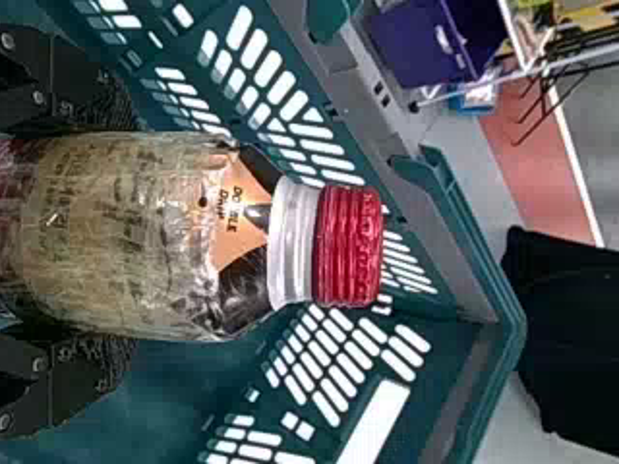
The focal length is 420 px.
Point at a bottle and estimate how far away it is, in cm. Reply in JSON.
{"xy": [130, 234], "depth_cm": 12.1}
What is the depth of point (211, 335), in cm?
13.1
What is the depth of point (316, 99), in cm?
24.0
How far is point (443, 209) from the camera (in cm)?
25.4
